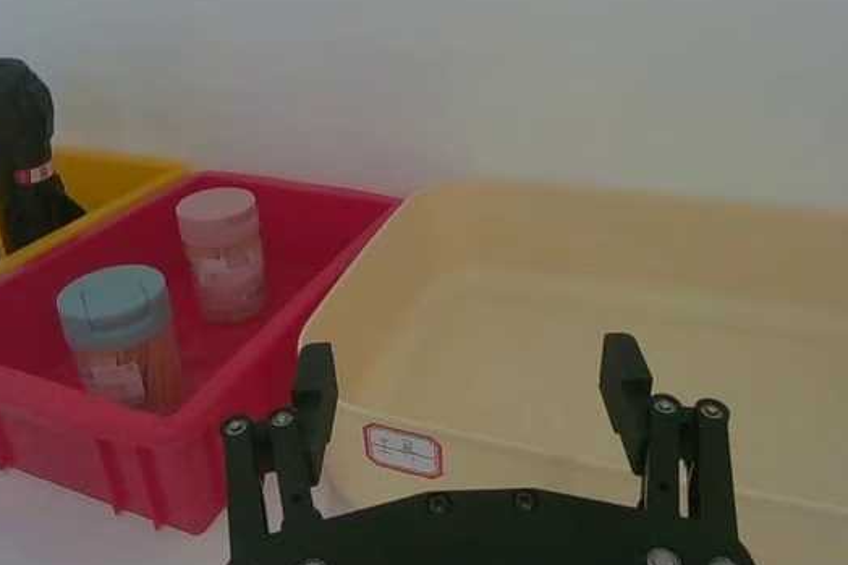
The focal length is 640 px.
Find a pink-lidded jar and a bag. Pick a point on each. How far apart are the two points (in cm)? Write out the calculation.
Pink-lidded jar: pixel (219, 220), depth ~ 39.4 cm
Bag: pixel (4, 99), depth ~ 40.8 cm
Offset in the image plane ~ 16.6 cm
Depth offset = 40.8 - 39.4 = 1.4 cm
Distance = sqrt(offset in the image plane**2 + depth offset**2) = sqrt(16.6**2 + 1.4**2) = 16.7 cm
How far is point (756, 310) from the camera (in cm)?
43.5
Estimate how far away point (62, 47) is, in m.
0.525
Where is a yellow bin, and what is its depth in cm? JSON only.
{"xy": [107, 182], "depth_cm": 53.4}
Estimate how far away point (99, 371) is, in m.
0.307
